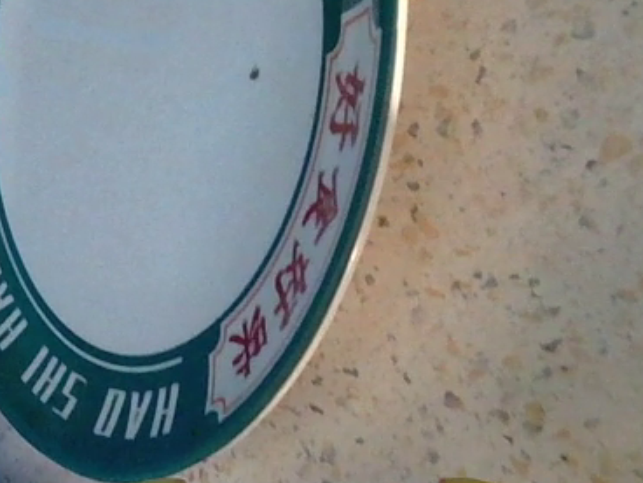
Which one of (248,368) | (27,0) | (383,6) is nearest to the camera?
(383,6)

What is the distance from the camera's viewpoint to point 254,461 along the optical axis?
0.474 ft

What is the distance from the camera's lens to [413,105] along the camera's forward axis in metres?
0.117

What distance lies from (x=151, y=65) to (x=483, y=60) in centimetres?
8.4

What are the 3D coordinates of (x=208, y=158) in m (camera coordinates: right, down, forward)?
(-0.024, -0.018, 0.147)

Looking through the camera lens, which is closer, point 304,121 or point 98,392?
point 304,121

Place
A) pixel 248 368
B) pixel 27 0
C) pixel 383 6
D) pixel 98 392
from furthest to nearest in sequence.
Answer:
pixel 27 0
pixel 98 392
pixel 248 368
pixel 383 6

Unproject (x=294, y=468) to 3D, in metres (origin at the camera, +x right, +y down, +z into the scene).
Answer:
(-0.006, 0.046, 0.137)

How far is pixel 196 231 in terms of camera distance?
0.492 ft

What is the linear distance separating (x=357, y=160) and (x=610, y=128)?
0.117ft

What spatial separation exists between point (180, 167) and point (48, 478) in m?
0.114

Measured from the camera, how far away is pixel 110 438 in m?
0.151

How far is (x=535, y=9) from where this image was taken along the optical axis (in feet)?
0.338

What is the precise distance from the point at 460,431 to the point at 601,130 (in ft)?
0.170

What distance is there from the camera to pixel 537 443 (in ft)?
0.342

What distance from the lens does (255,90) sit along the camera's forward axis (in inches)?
5.34

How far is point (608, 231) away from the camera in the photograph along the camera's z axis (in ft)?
0.318

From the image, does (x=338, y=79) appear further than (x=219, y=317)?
No

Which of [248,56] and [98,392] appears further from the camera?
[98,392]

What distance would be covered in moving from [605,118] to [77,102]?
0.439ft

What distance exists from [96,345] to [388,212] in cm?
8.8

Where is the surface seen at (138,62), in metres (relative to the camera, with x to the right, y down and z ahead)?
(-0.044, -0.043, 0.164)

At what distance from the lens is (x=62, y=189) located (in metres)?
0.185
